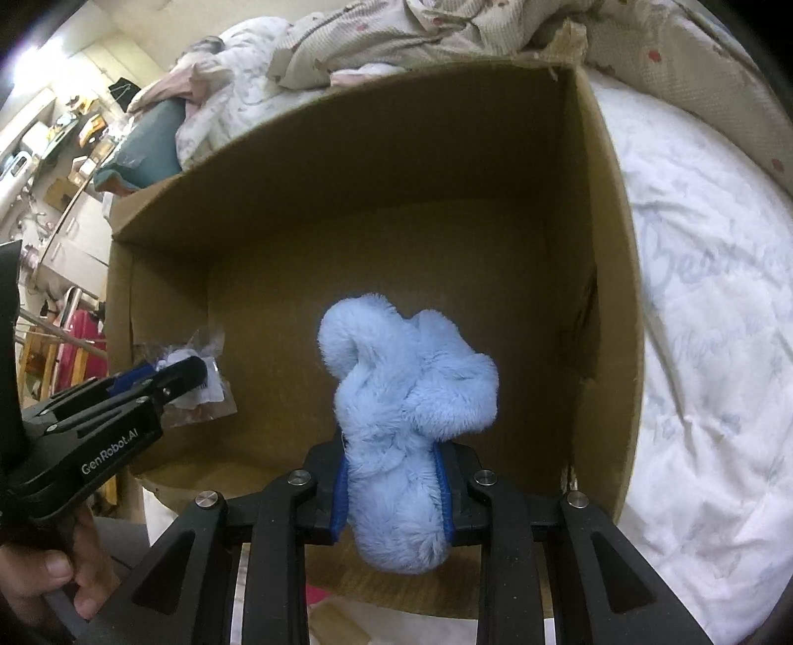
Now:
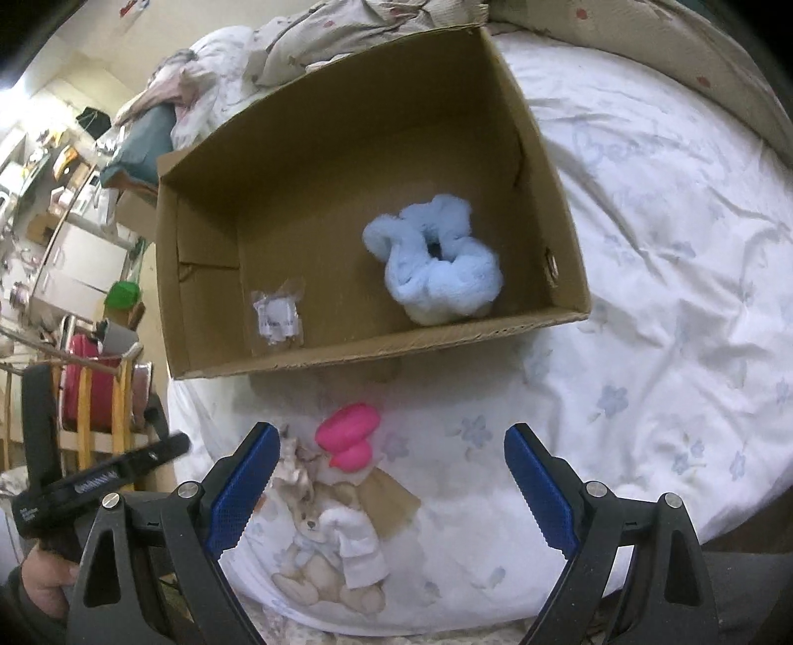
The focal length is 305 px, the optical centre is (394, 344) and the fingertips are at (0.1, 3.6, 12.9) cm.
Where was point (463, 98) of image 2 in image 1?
[518, 174]
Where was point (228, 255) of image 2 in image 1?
[194, 324]
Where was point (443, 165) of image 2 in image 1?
[474, 269]
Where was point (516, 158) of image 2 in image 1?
[581, 300]
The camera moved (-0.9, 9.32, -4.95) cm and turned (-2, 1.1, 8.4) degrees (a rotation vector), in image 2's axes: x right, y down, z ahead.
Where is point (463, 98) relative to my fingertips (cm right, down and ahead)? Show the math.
In image 1: (518, 174)
Lens distortion: too large to triangulate
Depth by eye: about 17.8 cm
Right of the camera: about 5.5 cm
Down from the camera: about -19.3 cm
From the fingertips = (right, down, depth) - fingertips = (5.5, -19.3, 17.8) - (0.1, 3.6, 12.9) = (5.4, -22.9, 4.9) cm
Between the fingers? no
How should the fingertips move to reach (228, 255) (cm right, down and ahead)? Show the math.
In image 1: (194, 324)
Lens distortion: too large to triangulate
Depth by eye: about 27.1 cm
Right of the camera: about -17.0 cm
Down from the camera: about -9.1 cm
From the fingertips = (right, down, depth) - fingertips = (-17.0, -9.1, 27.1) - (0.1, 3.6, 12.9) = (-17.1, -12.7, 14.2) cm
Between the fingers? no
